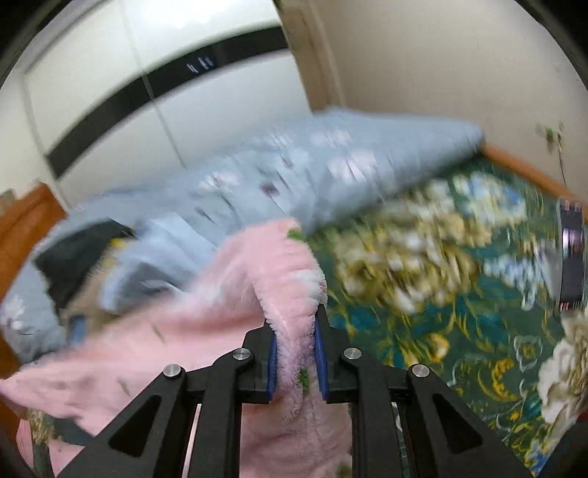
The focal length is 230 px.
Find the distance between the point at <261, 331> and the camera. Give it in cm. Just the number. 9.7
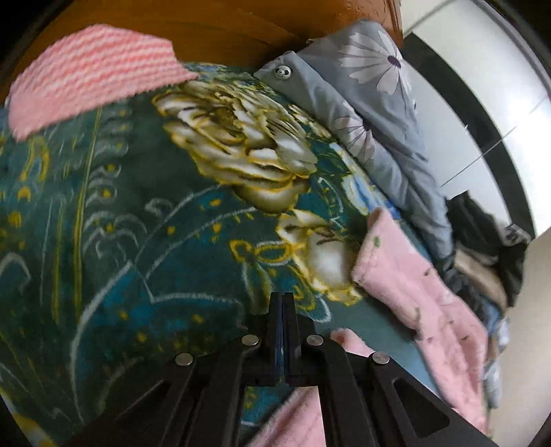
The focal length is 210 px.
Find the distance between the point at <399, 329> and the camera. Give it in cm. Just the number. 20.3
